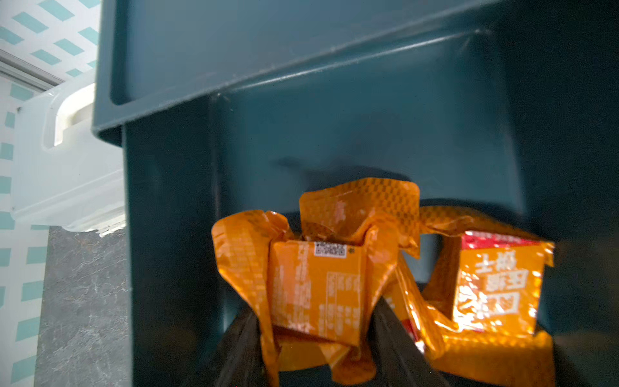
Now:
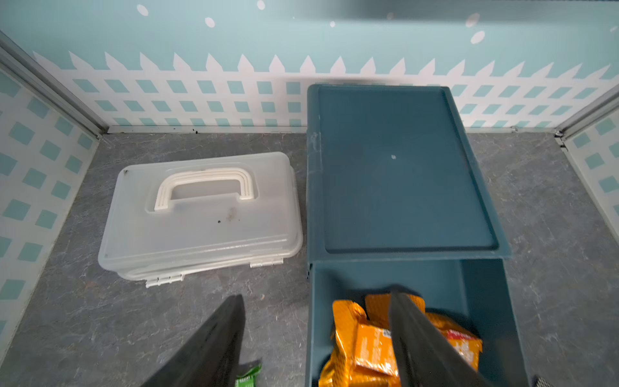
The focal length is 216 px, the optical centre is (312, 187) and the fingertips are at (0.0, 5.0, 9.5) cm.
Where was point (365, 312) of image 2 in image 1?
[291, 222]
